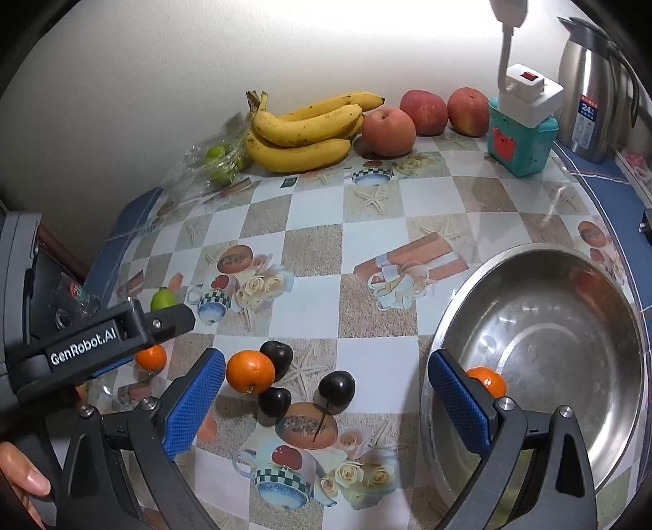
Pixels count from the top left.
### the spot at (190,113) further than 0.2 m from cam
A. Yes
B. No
A. Yes

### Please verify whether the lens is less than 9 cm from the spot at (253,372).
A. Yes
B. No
B. No

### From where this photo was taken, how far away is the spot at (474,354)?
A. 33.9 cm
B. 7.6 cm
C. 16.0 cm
C. 16.0 cm

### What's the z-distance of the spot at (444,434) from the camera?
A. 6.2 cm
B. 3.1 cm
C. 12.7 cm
C. 12.7 cm

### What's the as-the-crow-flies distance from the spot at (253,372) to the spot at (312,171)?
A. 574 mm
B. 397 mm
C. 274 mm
C. 274 mm

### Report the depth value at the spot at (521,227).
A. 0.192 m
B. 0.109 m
A. 0.192 m

